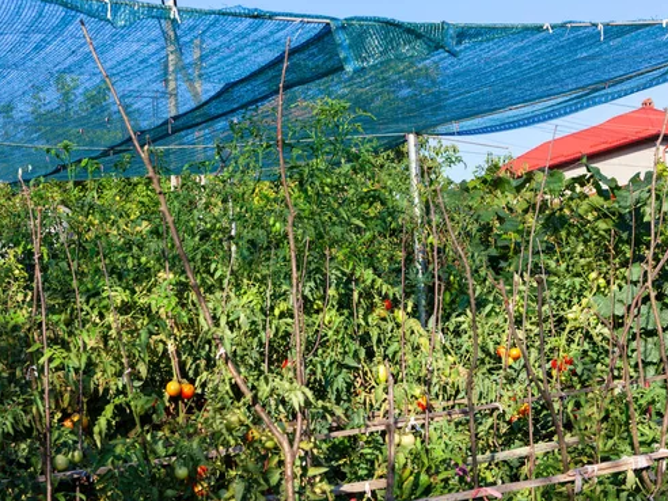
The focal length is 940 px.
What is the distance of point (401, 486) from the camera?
10.2ft

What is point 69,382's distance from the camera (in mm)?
3207

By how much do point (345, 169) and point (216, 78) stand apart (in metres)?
1.00

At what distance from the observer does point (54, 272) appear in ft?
11.8

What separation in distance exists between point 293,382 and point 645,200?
97.5 inches

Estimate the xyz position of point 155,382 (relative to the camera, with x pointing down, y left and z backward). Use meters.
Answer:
(0.51, 0.70, -3.65)

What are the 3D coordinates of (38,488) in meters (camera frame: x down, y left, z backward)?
(0.68, 0.84, -2.66)

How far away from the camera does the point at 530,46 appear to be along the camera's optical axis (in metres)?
4.22

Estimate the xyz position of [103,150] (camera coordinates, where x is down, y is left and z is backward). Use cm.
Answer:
(-59, 135, -548)

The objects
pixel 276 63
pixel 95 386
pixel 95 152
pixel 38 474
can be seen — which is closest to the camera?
pixel 38 474

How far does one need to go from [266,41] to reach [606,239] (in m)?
1.86

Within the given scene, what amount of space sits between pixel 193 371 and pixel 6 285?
894 mm

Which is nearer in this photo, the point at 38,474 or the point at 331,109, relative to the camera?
the point at 38,474

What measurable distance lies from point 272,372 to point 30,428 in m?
0.92

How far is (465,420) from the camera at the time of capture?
12.6 ft

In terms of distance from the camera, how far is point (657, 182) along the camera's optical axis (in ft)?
13.8

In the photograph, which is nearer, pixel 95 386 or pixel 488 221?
pixel 95 386

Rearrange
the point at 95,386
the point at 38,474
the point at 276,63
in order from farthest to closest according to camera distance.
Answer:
the point at 276,63
the point at 95,386
the point at 38,474

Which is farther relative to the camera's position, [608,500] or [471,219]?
[471,219]

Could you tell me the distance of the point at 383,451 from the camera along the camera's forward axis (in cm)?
336

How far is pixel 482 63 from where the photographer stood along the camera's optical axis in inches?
171

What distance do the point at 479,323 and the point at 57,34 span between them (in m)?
2.09

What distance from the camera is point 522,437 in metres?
3.72
